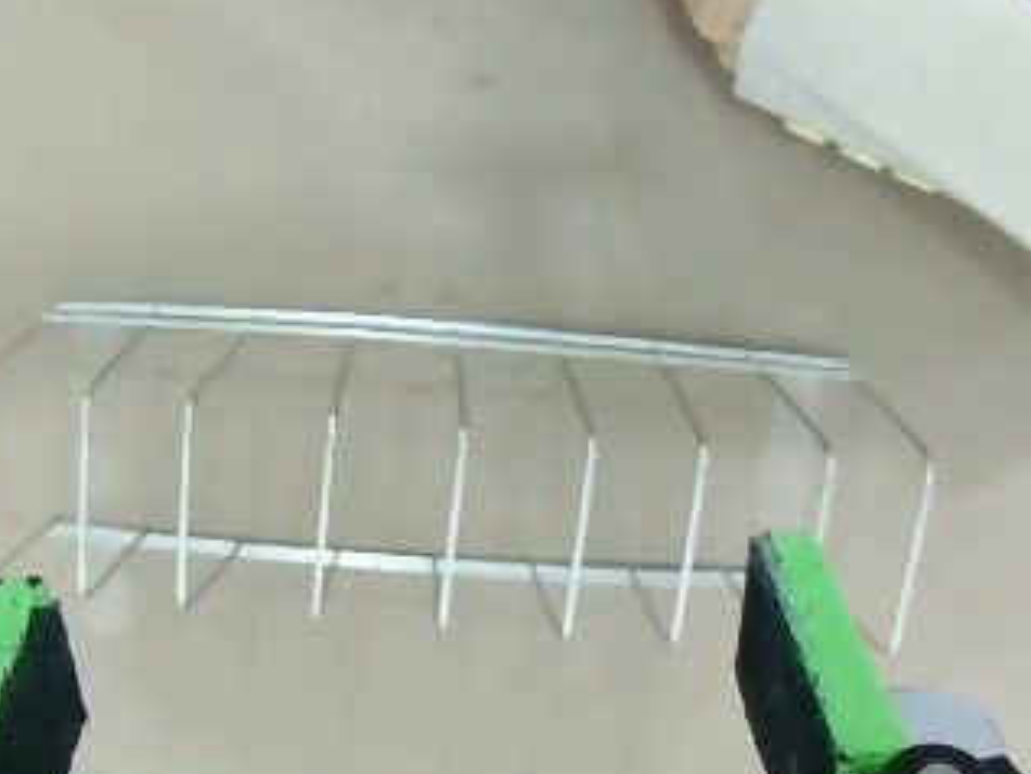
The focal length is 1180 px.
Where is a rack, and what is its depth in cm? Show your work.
Pixel: (177, 440)
Edge pixels: (434, 616), (457, 324)
Apparent size = √((457 − 434)² + (616 − 324)²) = 293 px
Real size ≈ 11.2 cm
Depth = focal length × real size / apparent size = 1180 × 11.2 / 293 = 45.1 cm
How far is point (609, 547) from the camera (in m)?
0.43
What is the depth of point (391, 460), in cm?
43.3
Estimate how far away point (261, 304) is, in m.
0.43
